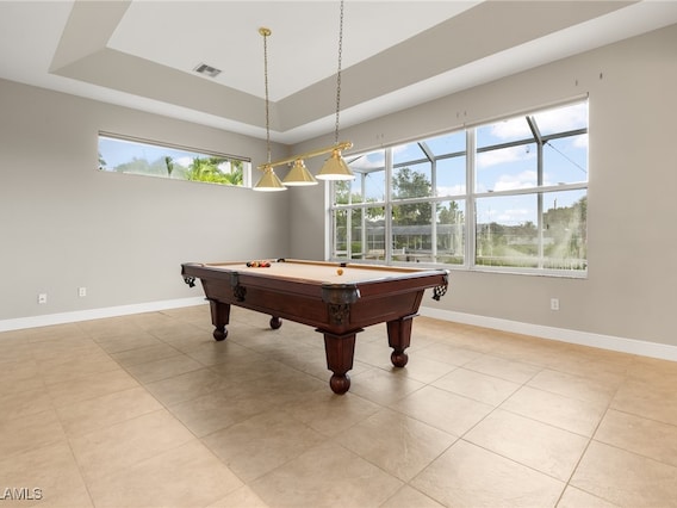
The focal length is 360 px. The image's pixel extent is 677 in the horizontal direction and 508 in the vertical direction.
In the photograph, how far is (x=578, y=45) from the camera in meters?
3.43

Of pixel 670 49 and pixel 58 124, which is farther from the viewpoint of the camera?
pixel 58 124

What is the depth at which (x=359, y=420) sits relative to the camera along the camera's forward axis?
212 centimetres

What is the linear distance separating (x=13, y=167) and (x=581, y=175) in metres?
6.28

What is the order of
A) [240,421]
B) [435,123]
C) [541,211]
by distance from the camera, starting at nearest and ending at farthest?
1. [240,421]
2. [541,211]
3. [435,123]

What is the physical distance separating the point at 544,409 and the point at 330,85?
4483 mm

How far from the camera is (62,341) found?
3.77 meters

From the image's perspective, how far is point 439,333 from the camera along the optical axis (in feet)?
13.3

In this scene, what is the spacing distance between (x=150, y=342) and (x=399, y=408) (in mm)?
2716

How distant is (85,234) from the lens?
15.6 feet

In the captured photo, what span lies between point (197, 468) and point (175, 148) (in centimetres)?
508

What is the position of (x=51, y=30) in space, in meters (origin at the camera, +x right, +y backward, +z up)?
(-2.55, -3.27, 1.99)

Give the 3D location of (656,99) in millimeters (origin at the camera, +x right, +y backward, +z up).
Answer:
(2783, -3176, 1351)

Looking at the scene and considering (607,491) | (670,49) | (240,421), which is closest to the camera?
(607,491)

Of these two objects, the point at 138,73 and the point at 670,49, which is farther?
the point at 138,73

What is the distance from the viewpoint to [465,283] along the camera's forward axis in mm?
4540

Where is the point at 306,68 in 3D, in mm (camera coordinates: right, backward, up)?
(-395, -4597, 2332)

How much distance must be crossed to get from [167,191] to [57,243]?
1.55 m

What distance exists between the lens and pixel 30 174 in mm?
4370

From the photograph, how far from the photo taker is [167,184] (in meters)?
5.50

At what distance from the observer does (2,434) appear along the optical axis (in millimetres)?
1973

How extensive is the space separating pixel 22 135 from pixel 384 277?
4.65 meters

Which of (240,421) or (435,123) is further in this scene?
(435,123)
